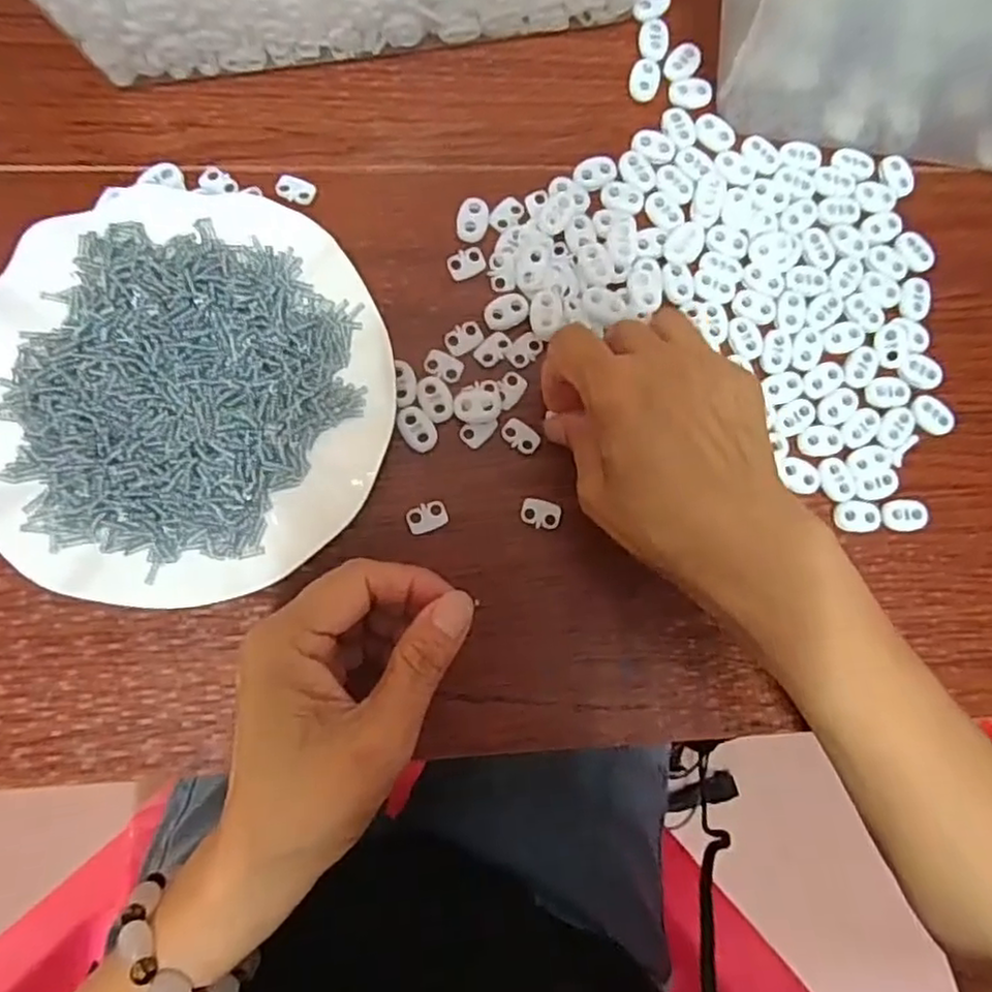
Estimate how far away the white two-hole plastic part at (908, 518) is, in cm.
34.5
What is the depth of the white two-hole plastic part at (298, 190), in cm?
34.7
